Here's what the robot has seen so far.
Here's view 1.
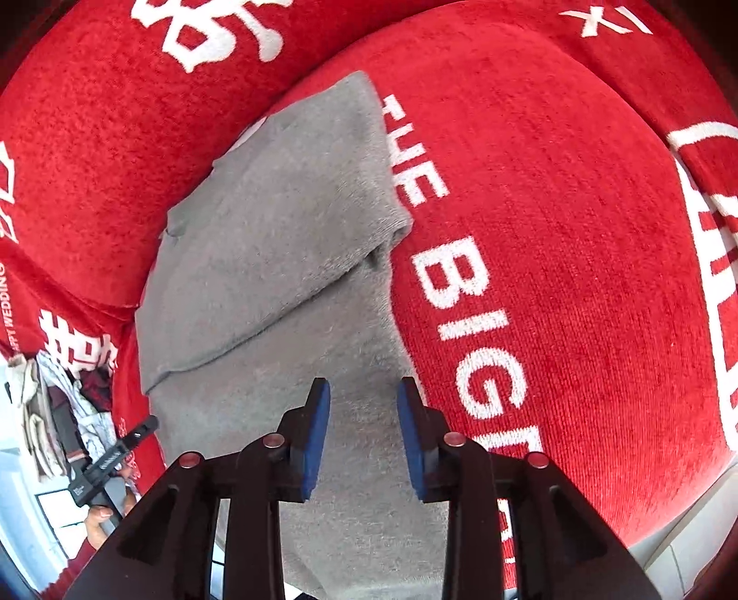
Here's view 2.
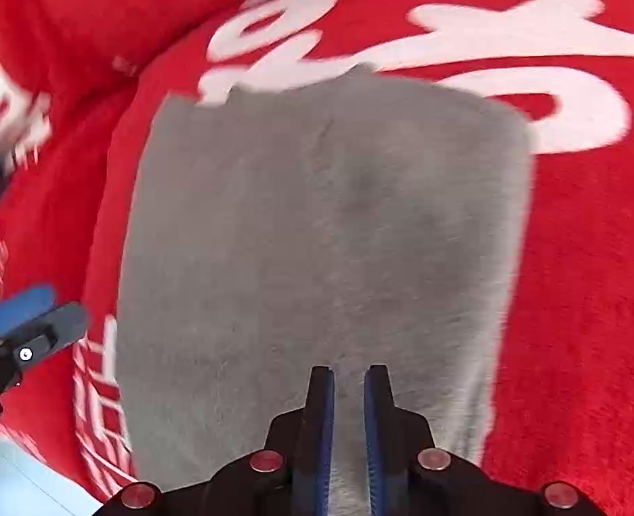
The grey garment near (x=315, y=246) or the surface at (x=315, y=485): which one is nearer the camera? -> The surface at (x=315, y=485).
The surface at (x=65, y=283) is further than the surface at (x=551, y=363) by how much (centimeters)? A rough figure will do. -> 28 centimeters.
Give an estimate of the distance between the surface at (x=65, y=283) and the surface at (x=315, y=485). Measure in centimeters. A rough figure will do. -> 50 centimeters.
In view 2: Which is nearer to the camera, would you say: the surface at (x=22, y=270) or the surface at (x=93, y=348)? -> The surface at (x=93, y=348).
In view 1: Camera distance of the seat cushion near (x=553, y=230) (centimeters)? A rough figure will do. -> 11 centimeters.
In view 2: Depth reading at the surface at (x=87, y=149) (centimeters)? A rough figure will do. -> 49 centimeters.
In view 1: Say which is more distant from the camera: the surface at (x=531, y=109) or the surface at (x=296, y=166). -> The surface at (x=296, y=166).
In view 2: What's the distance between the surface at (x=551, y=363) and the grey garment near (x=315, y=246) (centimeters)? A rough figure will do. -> 13 centimeters.
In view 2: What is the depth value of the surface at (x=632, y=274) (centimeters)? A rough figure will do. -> 16 centimeters.
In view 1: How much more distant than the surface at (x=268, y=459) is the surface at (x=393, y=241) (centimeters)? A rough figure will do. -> 8 centimeters.
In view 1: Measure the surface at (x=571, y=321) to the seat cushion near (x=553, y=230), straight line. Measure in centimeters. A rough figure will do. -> 4 centimeters.
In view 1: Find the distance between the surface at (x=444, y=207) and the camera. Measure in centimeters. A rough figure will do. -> 14 centimeters.
